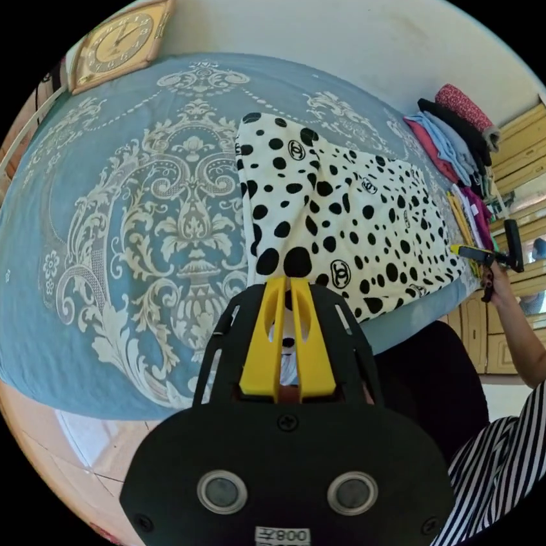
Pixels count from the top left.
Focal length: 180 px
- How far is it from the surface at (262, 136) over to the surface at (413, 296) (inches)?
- 15.5 inches
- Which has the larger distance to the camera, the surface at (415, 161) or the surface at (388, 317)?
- The surface at (415, 161)
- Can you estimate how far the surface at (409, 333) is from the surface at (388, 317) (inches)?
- 3.2 inches
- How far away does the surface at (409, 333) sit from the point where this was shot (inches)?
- 11.1 inches
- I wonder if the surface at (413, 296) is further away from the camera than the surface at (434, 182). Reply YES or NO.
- NO
